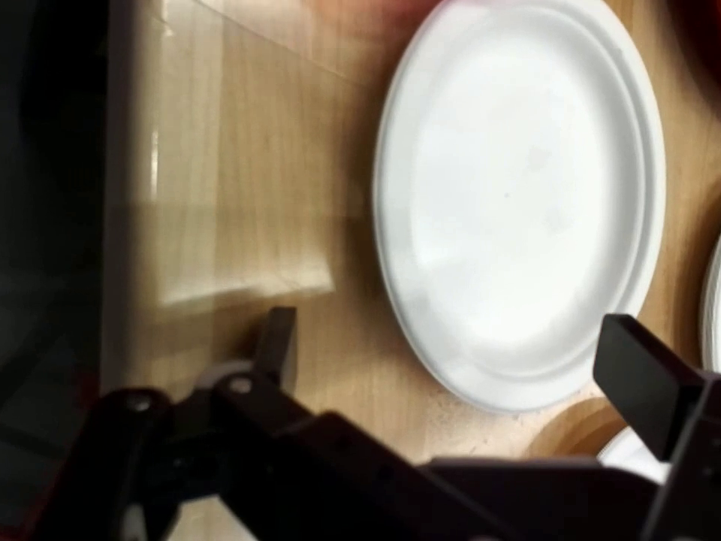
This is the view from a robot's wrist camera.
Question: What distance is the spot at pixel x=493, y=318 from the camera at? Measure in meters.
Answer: roughly 0.20 meters

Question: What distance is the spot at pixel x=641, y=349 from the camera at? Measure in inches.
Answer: roughly 5 inches

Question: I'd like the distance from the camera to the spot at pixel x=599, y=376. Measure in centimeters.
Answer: roughly 16 centimeters

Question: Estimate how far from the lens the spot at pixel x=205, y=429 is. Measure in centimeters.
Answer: roughly 11 centimeters

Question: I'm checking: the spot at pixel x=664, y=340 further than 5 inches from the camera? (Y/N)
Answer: Y

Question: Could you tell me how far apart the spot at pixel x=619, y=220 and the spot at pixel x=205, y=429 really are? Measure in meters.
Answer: roughly 0.20 meters

